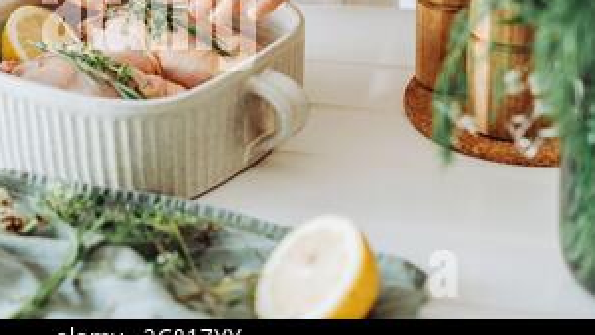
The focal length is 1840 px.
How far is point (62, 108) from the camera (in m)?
1.197
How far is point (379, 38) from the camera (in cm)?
148.8
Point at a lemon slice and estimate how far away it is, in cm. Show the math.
Location: (318, 274)
Opposite edges: (254, 298), (373, 256)
Size in pixels = √((373 − 254)² + (298 − 256)²) = 126 px
Actual size ≈ 7.4 cm
Depth = focal length × actual size / size in pixels = 1840 × 7.4 / 126 = 108.1 cm
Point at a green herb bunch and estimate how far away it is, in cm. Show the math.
Location: (149, 242)
Opposite edges: (42, 211), (254, 278)
Size in pixels = √((254 − 42)² + (278 − 211)²) = 222 px
Actual size ≈ 13.9 cm
Depth = focal length × actual size / size in pixels = 1840 × 13.9 / 222 = 115.2 cm
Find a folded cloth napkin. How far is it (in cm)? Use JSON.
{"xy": [50, 250], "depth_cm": 114.0}
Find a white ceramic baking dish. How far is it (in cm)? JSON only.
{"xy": [123, 125], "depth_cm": 119.2}
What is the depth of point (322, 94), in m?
1.395
